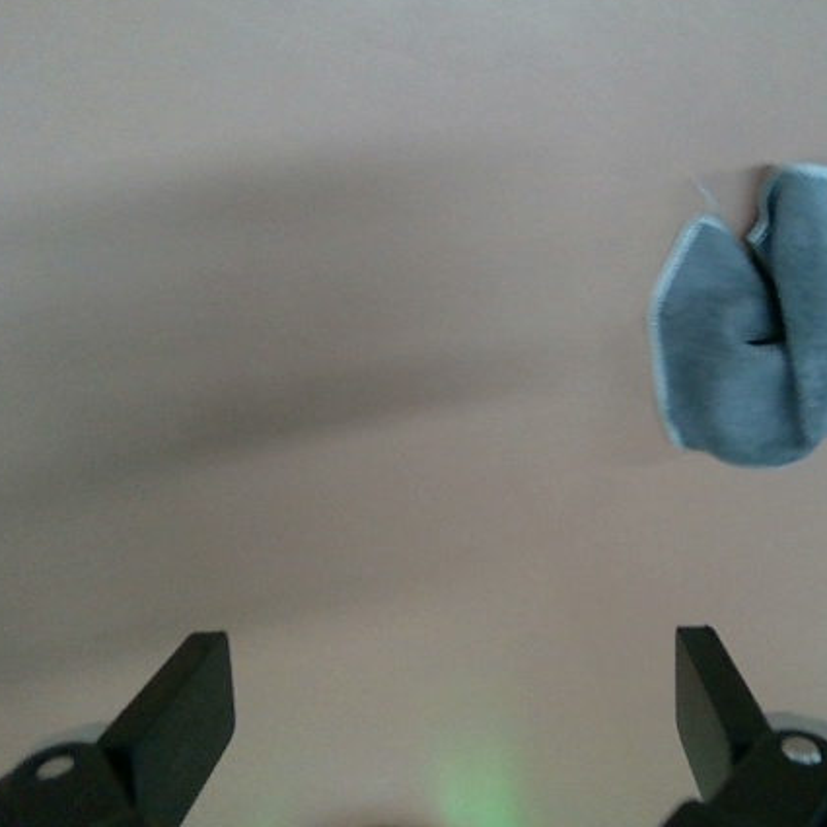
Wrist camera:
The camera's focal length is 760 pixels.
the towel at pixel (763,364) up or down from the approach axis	up
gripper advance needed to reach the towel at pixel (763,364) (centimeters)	26.6
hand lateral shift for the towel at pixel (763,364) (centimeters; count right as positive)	15.9
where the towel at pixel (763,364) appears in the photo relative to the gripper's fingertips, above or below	above
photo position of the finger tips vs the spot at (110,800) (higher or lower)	higher
